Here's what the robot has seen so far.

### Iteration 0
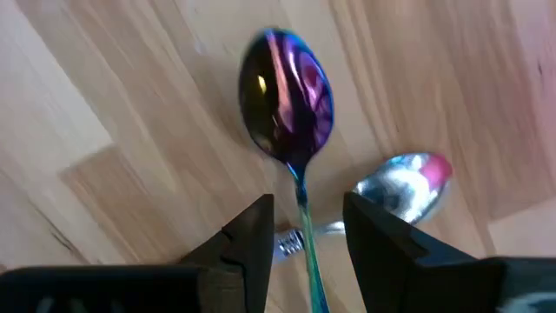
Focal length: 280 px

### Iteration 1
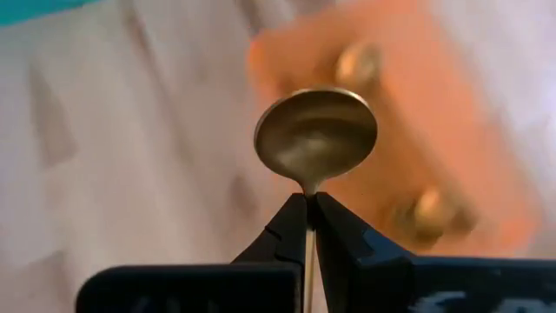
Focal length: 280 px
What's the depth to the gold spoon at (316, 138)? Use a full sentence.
In camera coordinates, the gold spoon at (316, 138) has a depth of 108 millimetres.
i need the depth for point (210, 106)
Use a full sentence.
In camera coordinates, point (210, 106) has a depth of 244 millimetres.
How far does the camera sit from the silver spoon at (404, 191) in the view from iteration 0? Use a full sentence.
The silver spoon at (404, 191) in the view from iteration 0 appears at a camera distance of 122 millimetres.
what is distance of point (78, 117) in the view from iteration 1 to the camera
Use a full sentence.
The distance between the lens and point (78, 117) in the view from iteration 1 is 245 millimetres.
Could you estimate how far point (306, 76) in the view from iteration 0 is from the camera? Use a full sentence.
Seen from the camera, point (306, 76) in the view from iteration 0 lies at a depth of 101 millimetres.
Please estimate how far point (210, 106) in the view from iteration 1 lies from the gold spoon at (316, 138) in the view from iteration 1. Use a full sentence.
Measured point to point, point (210, 106) in the view from iteration 1 and the gold spoon at (316, 138) in the view from iteration 1 are 160 millimetres apart.
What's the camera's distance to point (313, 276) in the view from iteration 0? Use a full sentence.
Judging by eye, point (313, 276) in the view from iteration 0 is 134 millimetres from the camera.
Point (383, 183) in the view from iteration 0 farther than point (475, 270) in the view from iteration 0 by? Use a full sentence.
Subtracting the depth of point (475, 270) in the view from iteration 0 from that of point (383, 183) in the view from iteration 0 gives 81 millimetres.
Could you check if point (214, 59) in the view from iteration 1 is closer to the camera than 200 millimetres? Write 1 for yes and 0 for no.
0
